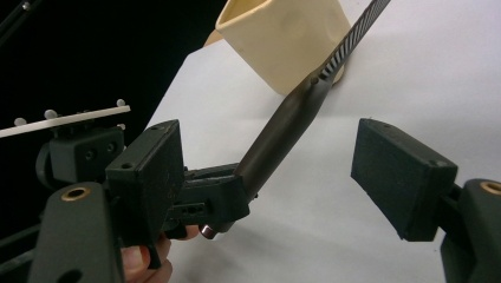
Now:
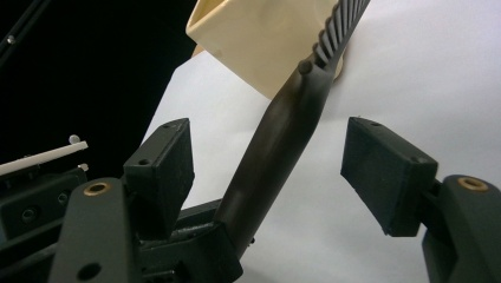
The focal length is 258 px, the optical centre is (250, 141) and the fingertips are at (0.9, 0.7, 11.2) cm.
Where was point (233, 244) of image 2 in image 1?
[246, 192]
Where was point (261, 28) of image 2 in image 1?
[281, 35]
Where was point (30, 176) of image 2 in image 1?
[85, 127]
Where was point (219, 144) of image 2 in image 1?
[227, 127]
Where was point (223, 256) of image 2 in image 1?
[238, 199]
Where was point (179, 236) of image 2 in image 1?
[208, 181]
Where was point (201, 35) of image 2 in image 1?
[229, 33]
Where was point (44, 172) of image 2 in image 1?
[95, 126]
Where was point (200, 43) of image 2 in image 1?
[227, 39]
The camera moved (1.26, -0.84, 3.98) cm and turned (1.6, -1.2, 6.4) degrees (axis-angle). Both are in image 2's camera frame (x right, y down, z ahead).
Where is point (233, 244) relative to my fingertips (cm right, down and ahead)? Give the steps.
Same point in image 1: (246, 192)
Lens distortion: small
Without the rotation = (246, 192) rotated by (-1.6, 1.2, -6.4) degrees = (258, 199)
Parallax in y = 199 - 244 = -45 px
Pixels from centre = 199 - 141 = 58 px
Depth = (focal length * move down - pixels from centre * move ahead) / parallax = (258 * (-0.84) - 58 * 3.98) / (-45) = (-216.72 - 230.84) / (-45) = -447.56 / (-45) = 9.9 cm
Right of the camera = (x - centre x) * depth / focal length = (233 - 250) * 9.9 / 258 = -0.7 cm
Down from the camera = (y - centre y) * depth / focal length = (244 - 141) * 9.9 / 258 = 4.0 cm
Offset = (right, down, depth) - fingertips = (-0.7, 4.0, 9.9) - (0.9, 0.7, 11.2) = (-1.6, 3.3, -1.3) cm
If I closed now, would that point be between the fingertips? no
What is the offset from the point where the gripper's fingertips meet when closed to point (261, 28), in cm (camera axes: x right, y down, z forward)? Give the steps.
Same point in image 1: (281, 35)
Lens distortion: small
Without the rotation = (281, 35) rotated by (-1.6, 1.2, -6.4) degrees = (275, 40)
Parallax in x = 275 - 261 = 14 px
Pixels from centre = 275 - 250 = 25 px
Depth = (focal length * move right - pixels from centre * move ahead) / parallax = (258 * 1.26 - 25 * 3.98) / 14 = (325.08 - 99.5) / 14 = 225.58 / 14 = 16.1 cm
Right of the camera = (x - centre x) * depth / focal length = (261 - 250) * 16.1 / 258 = 0.7 cm
Down from the camera = (y - centre y) * depth / focal length = (28 - 141) * 16.1 / 258 = -7.1 cm
Offset = (right, down, depth) - fingertips = (0.7, -7.1, 16.1) - (0.9, 0.7, 11.2) = (-0.2, -7.8, 4.9) cm
If I closed now, would that point be between the fingertips? no
